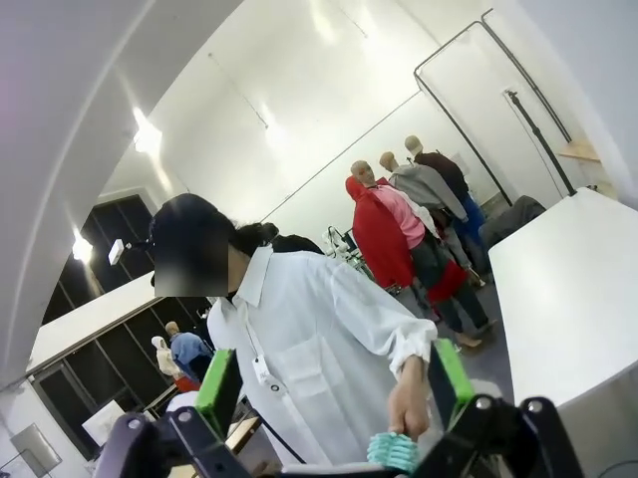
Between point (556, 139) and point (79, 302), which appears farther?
point (79, 302)

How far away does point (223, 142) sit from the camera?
18.782 ft

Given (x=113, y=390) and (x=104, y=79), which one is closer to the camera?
(x=104, y=79)

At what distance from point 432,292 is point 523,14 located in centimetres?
185.7

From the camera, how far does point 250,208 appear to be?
5.95 m

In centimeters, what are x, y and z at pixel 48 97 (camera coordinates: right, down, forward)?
(-117.2, -65.9, 112.7)

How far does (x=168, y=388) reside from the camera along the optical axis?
21.039 feet

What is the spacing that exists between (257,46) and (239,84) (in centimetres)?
69.3

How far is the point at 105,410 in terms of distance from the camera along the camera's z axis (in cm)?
433.9

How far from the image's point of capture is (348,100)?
194.70 inches

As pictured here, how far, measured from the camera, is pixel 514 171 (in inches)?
128.80

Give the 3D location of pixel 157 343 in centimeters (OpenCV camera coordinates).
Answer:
(-265.0, 152.7, 529.8)

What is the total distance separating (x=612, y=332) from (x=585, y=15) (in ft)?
3.15

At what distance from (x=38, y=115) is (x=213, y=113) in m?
4.79

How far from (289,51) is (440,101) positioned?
274.2 cm

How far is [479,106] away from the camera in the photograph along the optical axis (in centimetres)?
323.0

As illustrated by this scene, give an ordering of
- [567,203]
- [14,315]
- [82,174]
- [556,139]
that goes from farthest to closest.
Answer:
[556,139] → [14,315] → [82,174] → [567,203]

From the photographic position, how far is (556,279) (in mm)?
925

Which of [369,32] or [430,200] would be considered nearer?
[430,200]

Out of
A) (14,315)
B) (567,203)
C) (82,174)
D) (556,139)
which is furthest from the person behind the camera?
(556,139)

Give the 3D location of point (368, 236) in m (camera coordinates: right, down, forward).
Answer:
(0.331, -0.088, 2.419)

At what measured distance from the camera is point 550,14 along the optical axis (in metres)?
0.85

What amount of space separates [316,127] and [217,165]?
187.4cm
